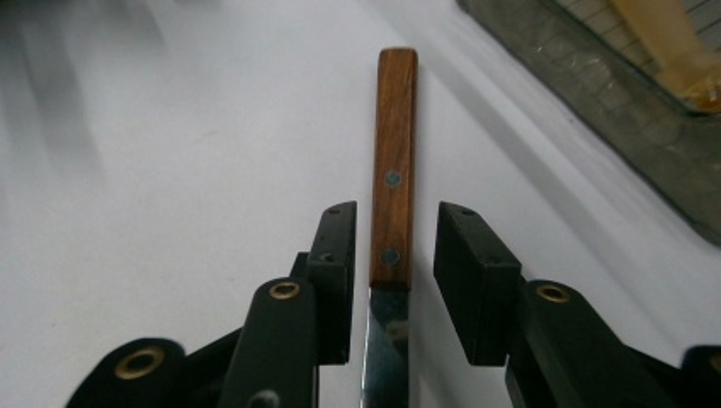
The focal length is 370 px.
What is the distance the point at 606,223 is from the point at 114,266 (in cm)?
17.8

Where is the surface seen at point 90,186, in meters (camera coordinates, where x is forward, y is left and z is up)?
(0.157, 0.115, 0.008)

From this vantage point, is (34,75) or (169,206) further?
(34,75)

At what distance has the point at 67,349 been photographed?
12.9 centimetres

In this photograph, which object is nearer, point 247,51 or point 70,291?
point 70,291

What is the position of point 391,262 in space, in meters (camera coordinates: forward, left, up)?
(0.118, -0.010, -0.019)

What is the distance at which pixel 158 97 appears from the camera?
17.3 centimetres

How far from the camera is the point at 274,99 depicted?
163mm

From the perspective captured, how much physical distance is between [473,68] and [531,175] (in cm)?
5.4

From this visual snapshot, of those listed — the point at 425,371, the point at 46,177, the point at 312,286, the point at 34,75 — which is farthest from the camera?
the point at 34,75

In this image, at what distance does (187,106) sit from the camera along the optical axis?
6.63 inches

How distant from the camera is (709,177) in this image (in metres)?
0.105

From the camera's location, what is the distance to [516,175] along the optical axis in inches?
5.27

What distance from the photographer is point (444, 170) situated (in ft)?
0.455

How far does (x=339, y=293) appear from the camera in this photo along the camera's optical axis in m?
0.071

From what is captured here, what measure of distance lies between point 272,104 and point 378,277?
0.092m

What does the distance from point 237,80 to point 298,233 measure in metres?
0.084
